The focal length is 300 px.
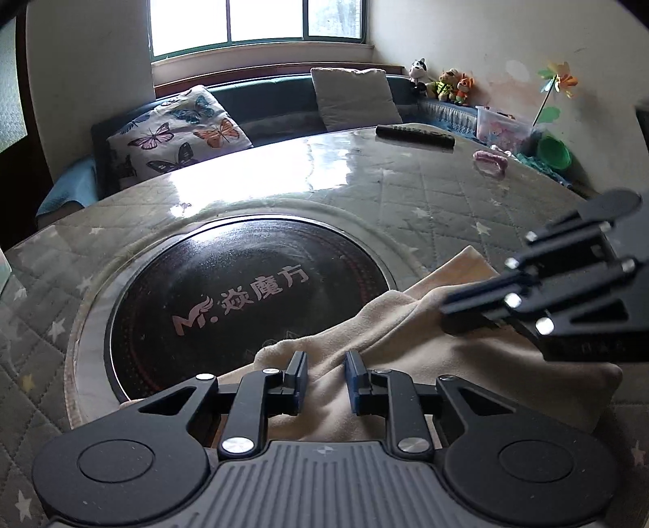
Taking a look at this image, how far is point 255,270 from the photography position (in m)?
0.248

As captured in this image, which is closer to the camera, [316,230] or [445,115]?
[316,230]

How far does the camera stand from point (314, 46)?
2057 mm

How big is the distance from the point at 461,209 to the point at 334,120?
1690 mm

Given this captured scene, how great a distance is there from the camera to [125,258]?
0.857ft

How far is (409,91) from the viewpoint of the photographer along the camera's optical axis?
1.956 metres

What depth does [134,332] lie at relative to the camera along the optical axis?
0.197 meters

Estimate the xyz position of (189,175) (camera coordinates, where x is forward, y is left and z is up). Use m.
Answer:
(0.409, 0.212, 0.171)

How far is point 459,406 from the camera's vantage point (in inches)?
2.89

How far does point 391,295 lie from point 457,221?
160 mm

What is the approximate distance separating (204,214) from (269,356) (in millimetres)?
222

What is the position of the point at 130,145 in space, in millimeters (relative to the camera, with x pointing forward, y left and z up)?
(1069, 916, 657)

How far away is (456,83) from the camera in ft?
5.756

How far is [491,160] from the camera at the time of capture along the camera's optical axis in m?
0.451

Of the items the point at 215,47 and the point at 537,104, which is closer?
the point at 537,104

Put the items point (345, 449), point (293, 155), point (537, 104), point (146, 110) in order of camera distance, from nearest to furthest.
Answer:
point (345, 449) → point (293, 155) → point (146, 110) → point (537, 104)

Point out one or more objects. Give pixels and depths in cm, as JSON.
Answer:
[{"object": "black remote", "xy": [414, 136], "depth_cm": 53.1}, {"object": "butterfly cushion", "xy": [179, 134], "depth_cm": 115.6}, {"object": "round table", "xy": [405, 191], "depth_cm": 35.2}, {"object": "beige garment", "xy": [409, 349], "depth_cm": 17.0}]

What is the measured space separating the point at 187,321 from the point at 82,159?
1.686 m
